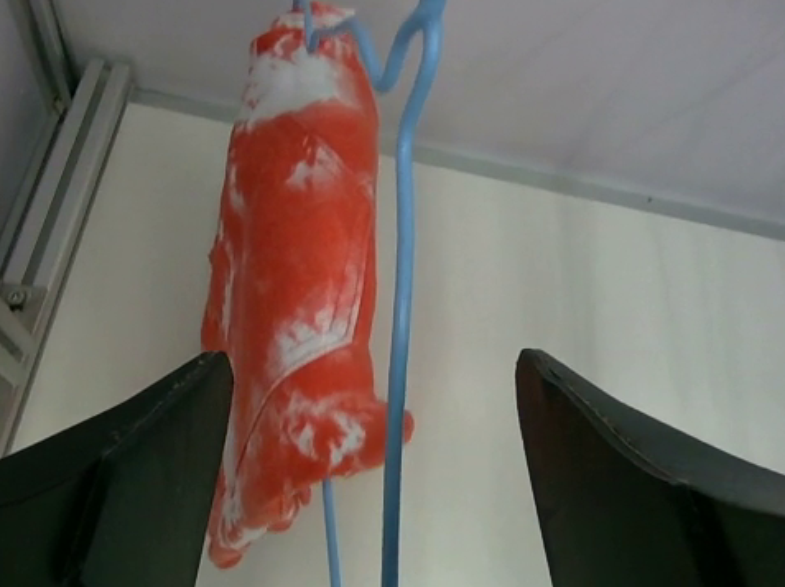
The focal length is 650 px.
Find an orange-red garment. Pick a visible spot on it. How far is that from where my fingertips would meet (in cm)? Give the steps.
Where the fingertips would meet: pixel (371, 368), depth ~ 14.9 cm
Orange-red garment: pixel (295, 277), depth ~ 26.6 cm
Forward = object depth - fingertip depth = 26.6 - 14.9 = 11.7 cm
Right of the fingertips ~ -3.1 cm
Down from the fingertips ~ -2.3 cm
Total distance = sqrt(forward**2 + right**2 + down**2) = sqrt(11.7**2 + (-3.1)**2 + (-2.3)**2) = 12.3 cm
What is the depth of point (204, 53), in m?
0.584
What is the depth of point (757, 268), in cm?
68.2
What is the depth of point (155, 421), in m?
0.099
